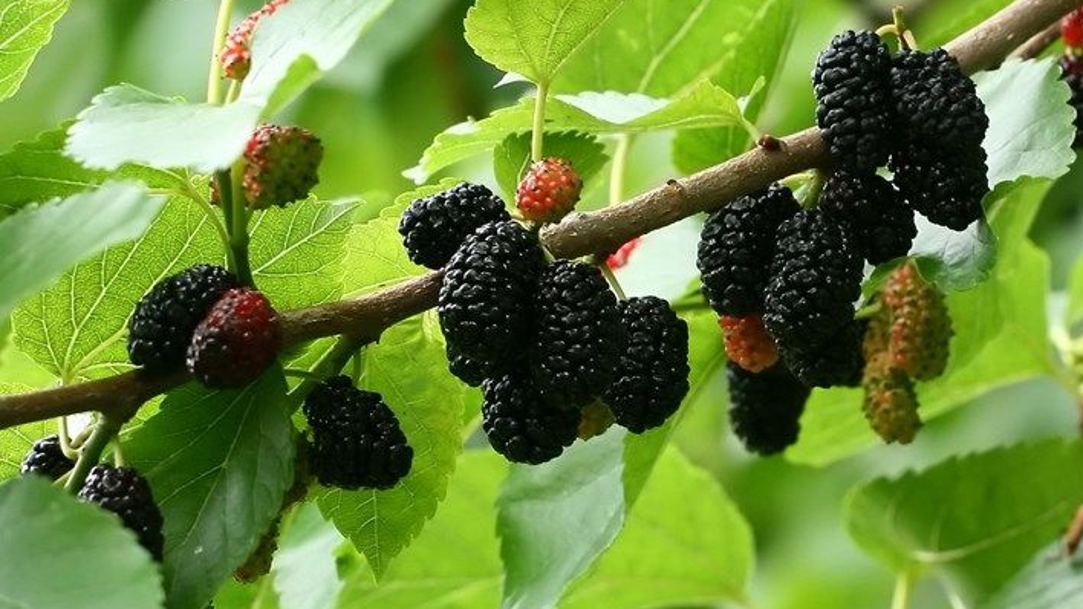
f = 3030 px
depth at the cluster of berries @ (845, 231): 45.8 cm
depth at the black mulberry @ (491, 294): 43.7 cm
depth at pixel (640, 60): 57.9 cm
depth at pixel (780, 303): 45.2 cm
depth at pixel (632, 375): 45.7 cm
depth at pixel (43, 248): 41.4 cm
